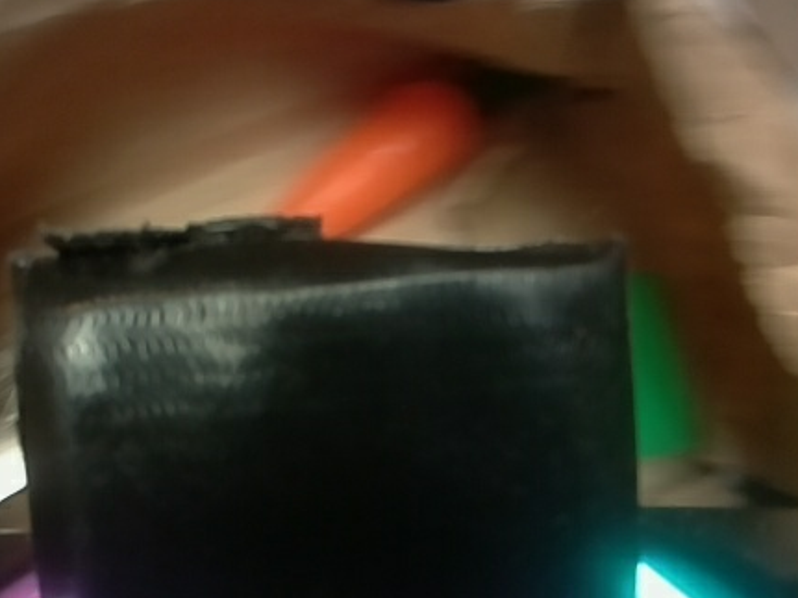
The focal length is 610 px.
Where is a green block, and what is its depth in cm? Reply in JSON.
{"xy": [661, 384], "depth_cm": 19.9}
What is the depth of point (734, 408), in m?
0.194
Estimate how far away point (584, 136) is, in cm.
20.1
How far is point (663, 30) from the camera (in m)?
0.100
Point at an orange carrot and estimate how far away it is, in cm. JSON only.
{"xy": [380, 161], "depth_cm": 19.1}
